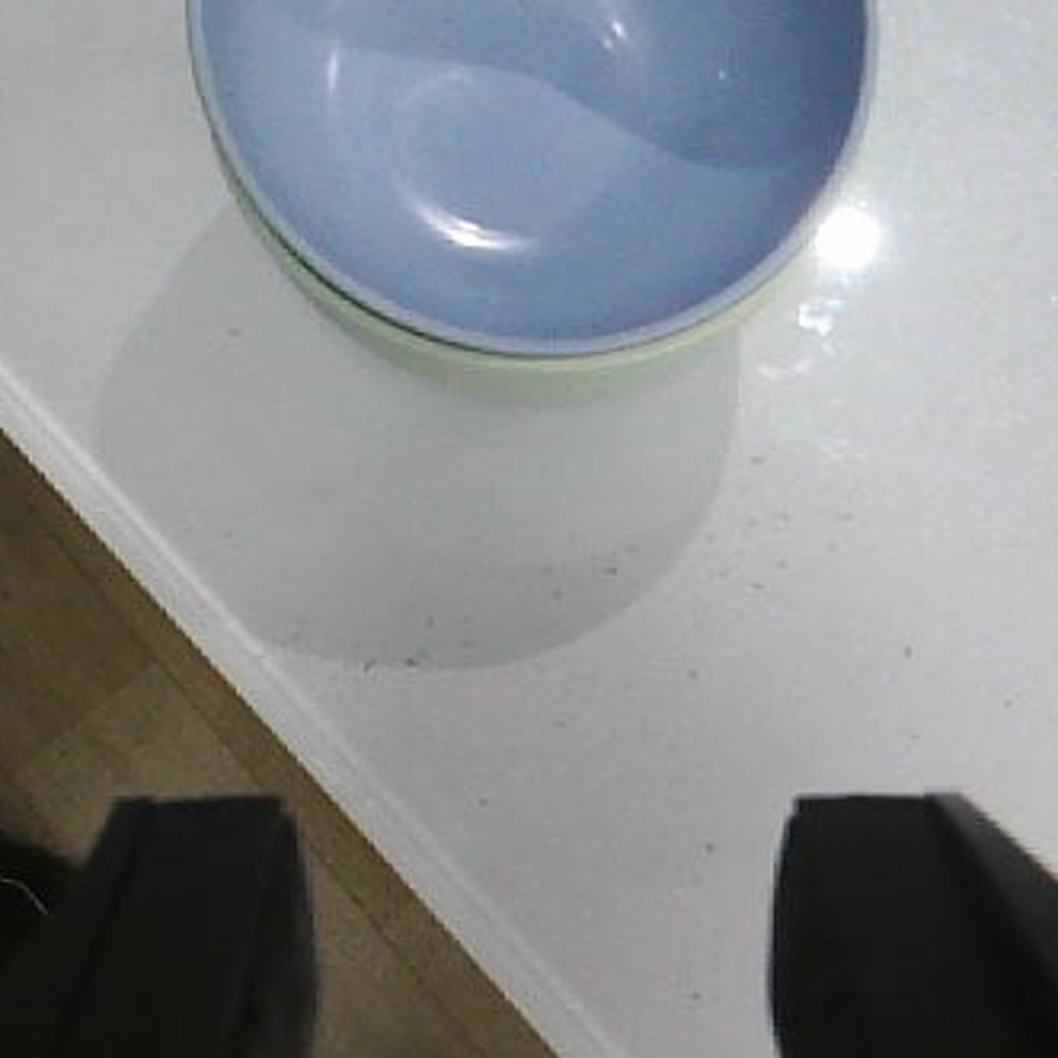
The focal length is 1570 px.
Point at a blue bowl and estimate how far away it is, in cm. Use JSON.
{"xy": [525, 17], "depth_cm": 36.0}
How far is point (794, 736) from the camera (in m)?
0.34
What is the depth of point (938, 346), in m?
0.37
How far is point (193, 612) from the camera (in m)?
0.34
